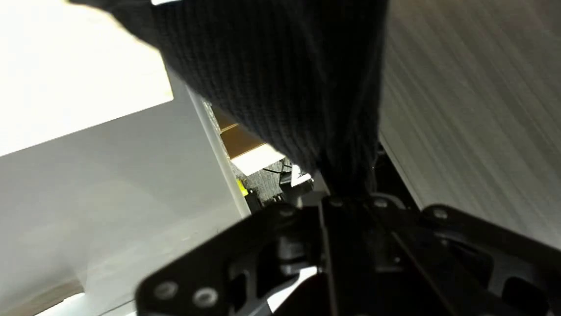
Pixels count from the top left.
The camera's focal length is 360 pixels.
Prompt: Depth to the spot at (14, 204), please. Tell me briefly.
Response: That's 142.6cm.

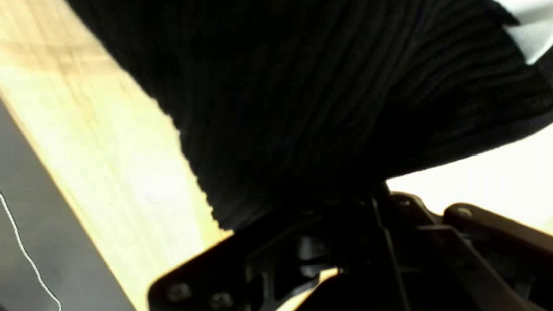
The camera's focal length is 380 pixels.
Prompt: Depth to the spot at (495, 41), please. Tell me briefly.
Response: That's 13.9cm.

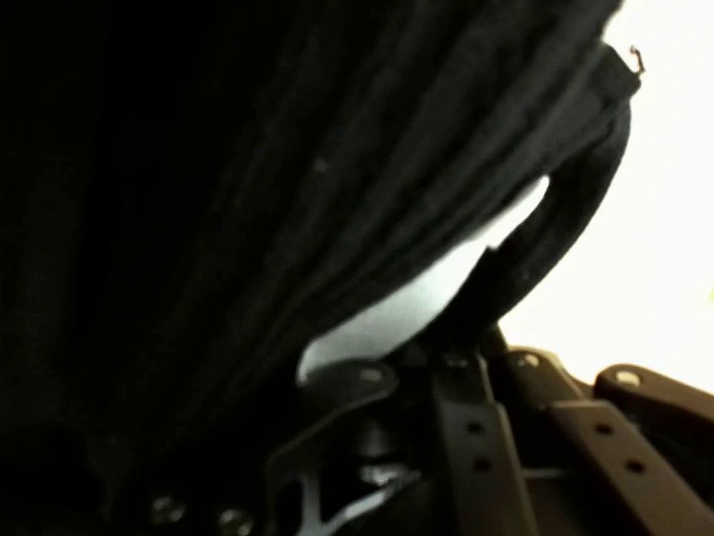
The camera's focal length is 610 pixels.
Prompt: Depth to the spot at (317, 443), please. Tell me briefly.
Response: That's 10.1cm.

